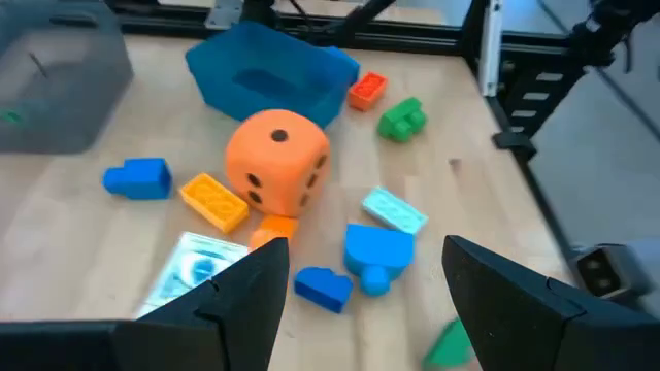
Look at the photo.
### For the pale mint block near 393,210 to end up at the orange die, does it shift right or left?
left

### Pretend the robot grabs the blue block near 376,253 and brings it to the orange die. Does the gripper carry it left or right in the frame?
left

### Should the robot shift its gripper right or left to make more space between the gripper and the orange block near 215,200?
right

